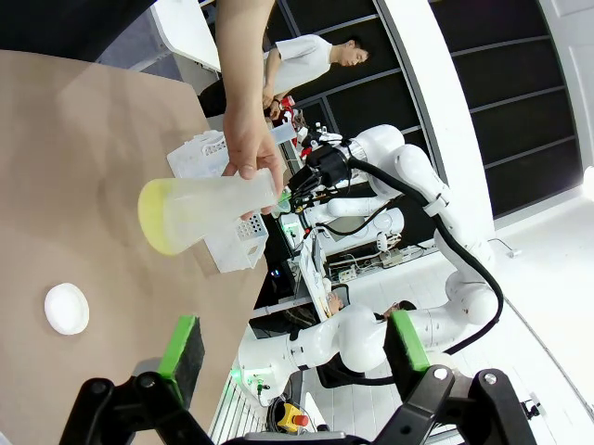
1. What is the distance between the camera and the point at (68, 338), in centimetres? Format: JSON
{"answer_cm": 27.4}
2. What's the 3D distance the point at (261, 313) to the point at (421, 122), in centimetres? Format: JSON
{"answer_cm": 341.6}
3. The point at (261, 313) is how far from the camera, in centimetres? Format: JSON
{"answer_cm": 212.9}
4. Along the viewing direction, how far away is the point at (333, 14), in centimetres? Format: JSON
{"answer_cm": 393.9}
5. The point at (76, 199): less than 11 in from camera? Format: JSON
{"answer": false}
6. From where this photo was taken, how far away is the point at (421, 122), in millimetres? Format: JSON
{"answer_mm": 4147}
